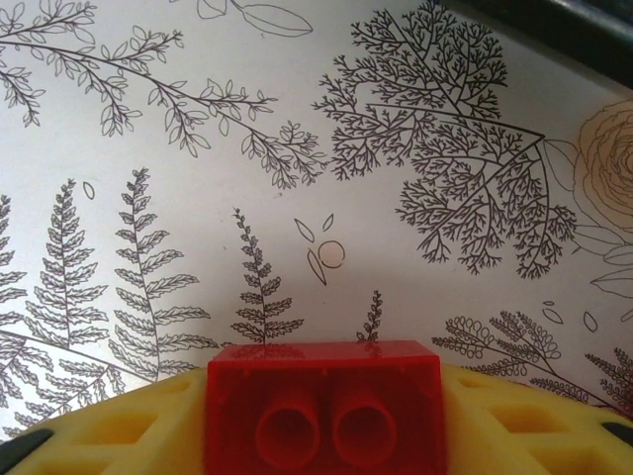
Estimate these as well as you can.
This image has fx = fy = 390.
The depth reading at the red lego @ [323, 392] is 0.08 meters.
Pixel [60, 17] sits 0.11 meters from the camera.
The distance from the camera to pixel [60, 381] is 0.10 meters.
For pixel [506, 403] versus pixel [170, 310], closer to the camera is pixel [506, 403].
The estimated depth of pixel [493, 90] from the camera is 0.11 meters.
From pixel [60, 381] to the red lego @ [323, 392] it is 0.07 meters.
